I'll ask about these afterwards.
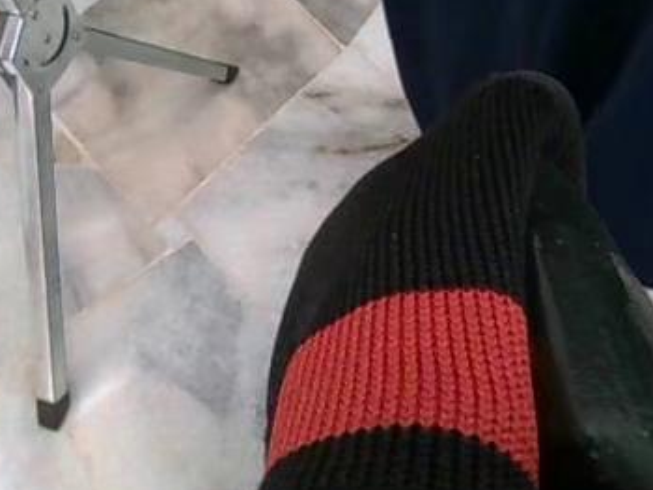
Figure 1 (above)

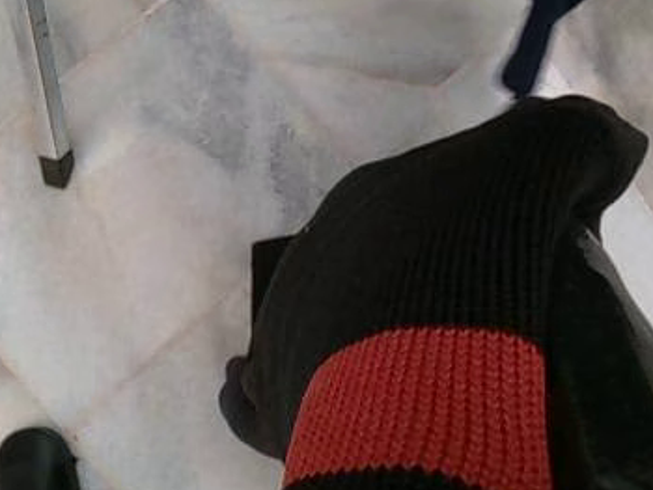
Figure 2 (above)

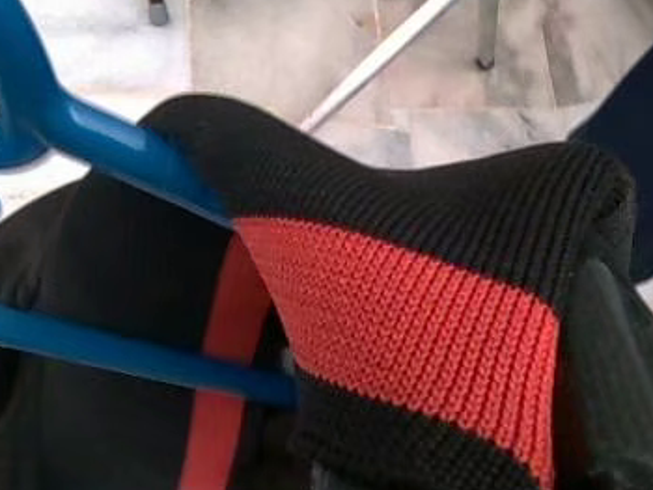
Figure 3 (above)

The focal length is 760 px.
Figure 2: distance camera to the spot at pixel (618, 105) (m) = 0.71
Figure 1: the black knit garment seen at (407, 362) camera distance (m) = 0.06
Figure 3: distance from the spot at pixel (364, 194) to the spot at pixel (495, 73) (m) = 1.29
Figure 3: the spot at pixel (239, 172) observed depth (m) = 0.10
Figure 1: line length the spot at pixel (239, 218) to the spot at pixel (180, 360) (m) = 0.17
